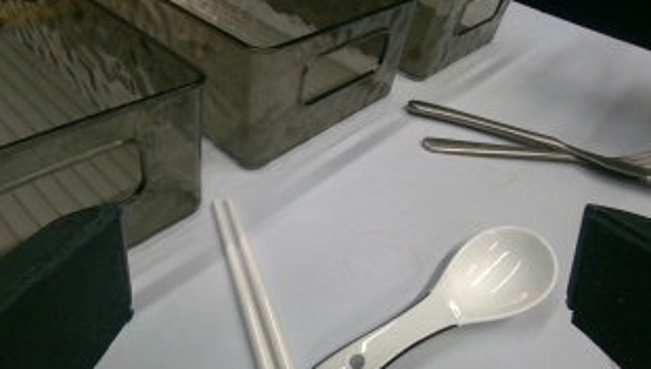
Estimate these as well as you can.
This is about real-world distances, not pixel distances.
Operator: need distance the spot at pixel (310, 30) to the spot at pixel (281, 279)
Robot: 26.0 cm
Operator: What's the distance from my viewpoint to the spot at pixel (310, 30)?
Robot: 40.4 cm
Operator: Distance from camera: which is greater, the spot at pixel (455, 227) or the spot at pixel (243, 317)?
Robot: the spot at pixel (455, 227)
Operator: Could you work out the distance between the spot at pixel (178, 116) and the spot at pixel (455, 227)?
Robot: 16.4 cm
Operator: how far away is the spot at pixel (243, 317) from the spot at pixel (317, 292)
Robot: 3.7 cm
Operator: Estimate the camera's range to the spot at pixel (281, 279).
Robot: 21.8 cm
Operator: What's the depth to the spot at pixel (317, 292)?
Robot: 21.7 cm
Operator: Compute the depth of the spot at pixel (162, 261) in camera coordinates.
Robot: 21.4 cm
